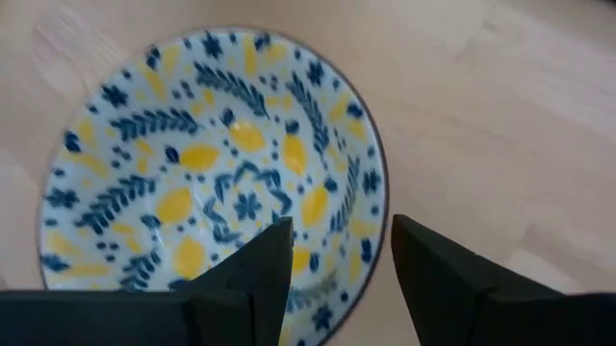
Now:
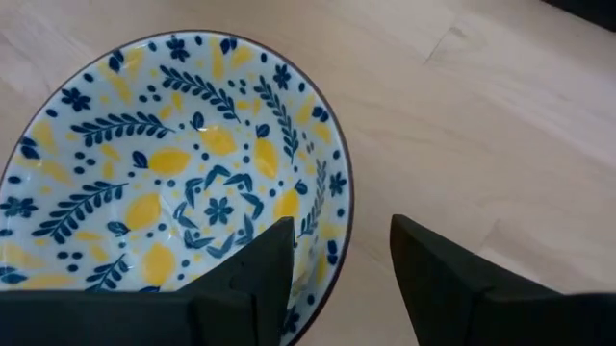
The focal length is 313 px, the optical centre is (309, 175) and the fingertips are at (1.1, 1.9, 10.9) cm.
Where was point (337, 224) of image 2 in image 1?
[371, 222]
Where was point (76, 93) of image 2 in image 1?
[115, 90]
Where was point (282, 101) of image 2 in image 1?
[314, 98]
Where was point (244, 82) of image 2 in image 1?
[276, 78]
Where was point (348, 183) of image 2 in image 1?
[383, 180]
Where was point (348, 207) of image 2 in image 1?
[383, 205]
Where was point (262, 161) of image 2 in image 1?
[291, 158]
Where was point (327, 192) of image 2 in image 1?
[360, 190]
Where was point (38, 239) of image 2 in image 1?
[80, 230]
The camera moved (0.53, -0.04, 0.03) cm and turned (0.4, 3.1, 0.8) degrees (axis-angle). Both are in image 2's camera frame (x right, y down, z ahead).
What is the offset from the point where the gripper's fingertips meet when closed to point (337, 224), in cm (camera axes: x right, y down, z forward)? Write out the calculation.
Match in image 1: (371, 222)
Lens distortion: small
Without the rotation = (371, 222) rotated by (-0.4, -3.1, -0.8) degrees = (354, 223)
Shift in x = 354 - 337 = 17 px
Pixels from centre = 354 - 309 = 45 px
Depth = (focal length * move right - pixels from centre * move ahead) / shift = (313 * 0.53 - 45 * 0.03) / 17 = (165.89 - 1.35) / 17 = 164.54 / 17 = 9.7 cm
Right of the camera = (x - centre x) * depth / focal length = (337 - 309) * 9.7 / 313 = 0.9 cm
Down from the camera = (y - centre y) * depth / focal length = (224 - 175) * 9.7 / 313 = 1.5 cm
From the fingertips = (right, down, depth) - fingertips = (0.9, 1.5, 9.7) - (1.1, 1.9, 10.9) = (-0.2, -0.4, -1.2) cm
Between the fingers? yes
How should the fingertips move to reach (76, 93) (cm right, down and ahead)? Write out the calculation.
Match in image 1: (115, 90)
Lens distortion: small
Without the rotation = (115, 90) rotated by (-0.4, -3.1, -0.8) degrees = (90, 92)
Shift in x = 90 - 76 = 14 px
Pixels from centre = 90 - 309 = -219 px
Depth = (focal length * move right - pixels from centre * move ahead) / shift = (313 * 0.53 - (-219) * 0.03) / 14 = (165.89 - (-6.57)) / 14 = 172.46 / 14 = 12.3 cm
Right of the camera: about -9.3 cm
Down from the camera: about -3.3 cm
From the fingertips = (right, down, depth) - fingertips = (-9.3, -3.3, 12.3) - (1.1, 1.9, 10.9) = (-10.4, -5.2, 1.4) cm
Between the fingers? no
